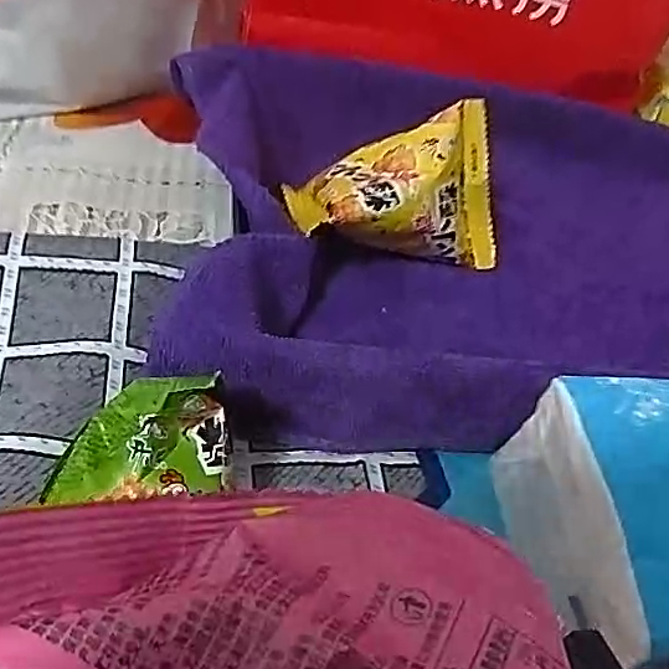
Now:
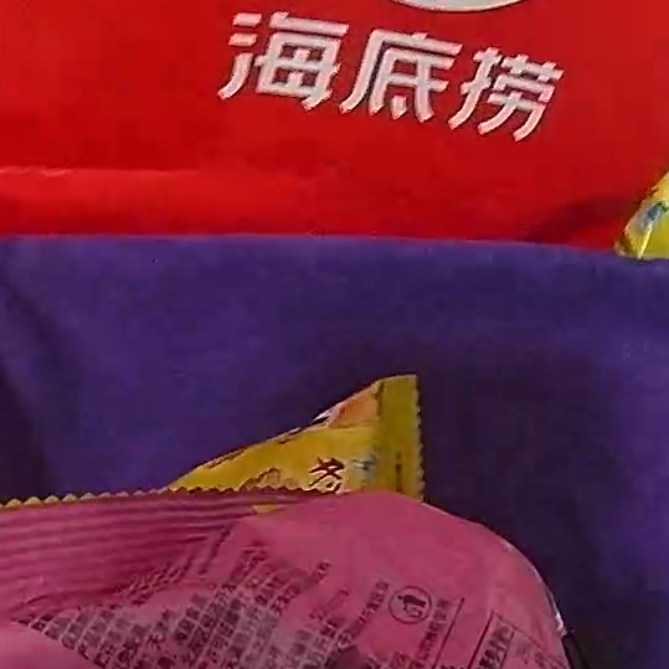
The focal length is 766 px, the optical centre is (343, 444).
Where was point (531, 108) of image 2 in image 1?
[559, 5]
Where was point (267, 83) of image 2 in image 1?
out of view
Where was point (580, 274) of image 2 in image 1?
[601, 119]
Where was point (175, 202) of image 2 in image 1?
[356, 44]
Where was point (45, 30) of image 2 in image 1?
out of view
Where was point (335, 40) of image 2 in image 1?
out of view
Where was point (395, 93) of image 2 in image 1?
out of view
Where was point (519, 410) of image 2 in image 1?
[559, 186]
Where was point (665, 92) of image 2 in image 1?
[642, 0]
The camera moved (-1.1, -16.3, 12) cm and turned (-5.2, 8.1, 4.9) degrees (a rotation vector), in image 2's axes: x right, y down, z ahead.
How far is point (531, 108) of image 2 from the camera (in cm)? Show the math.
Match in image 1: (559, 5)
Lens distortion: too large to triangulate
Depth ≈ 20.5 cm
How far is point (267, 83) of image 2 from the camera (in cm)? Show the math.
Match in image 1: out of view, so can't triangulate
Depth ≈ 18.4 cm
